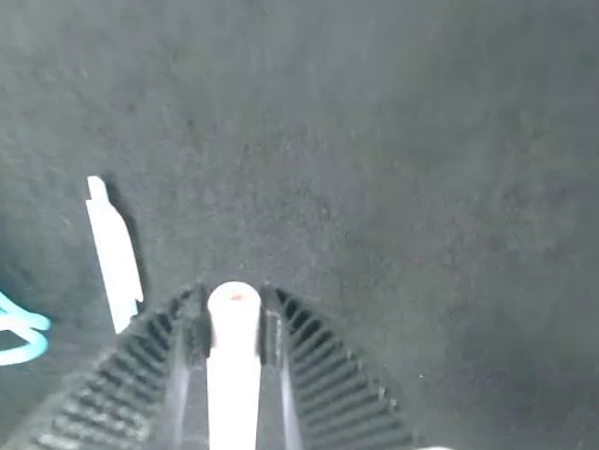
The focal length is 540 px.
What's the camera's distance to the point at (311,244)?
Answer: 25.3 cm
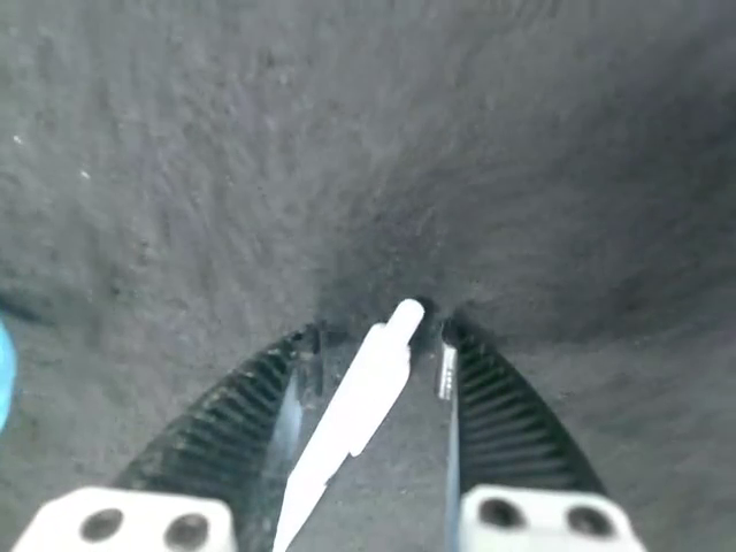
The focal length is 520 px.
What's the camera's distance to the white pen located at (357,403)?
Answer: 12.9 cm
